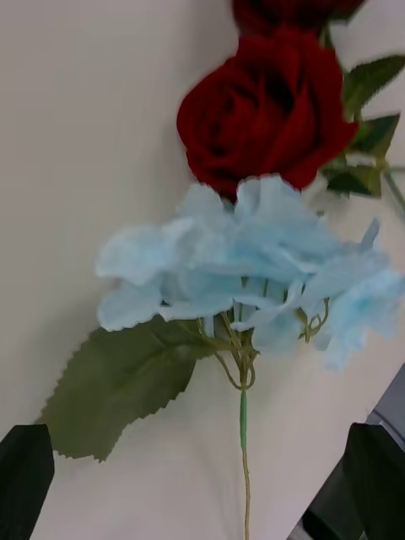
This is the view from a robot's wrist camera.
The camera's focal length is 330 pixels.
the large rose at (252, 15) depth estimate: 7.7 inches
the red rose at (286, 102) span across: 3.0 inches
closer to camera (the red rose at (286, 102) vs the large green leaf at (360, 85)): the red rose
spatial distance the red rose at (286, 102) to the large green leaf at (360, 85): 4.0 inches
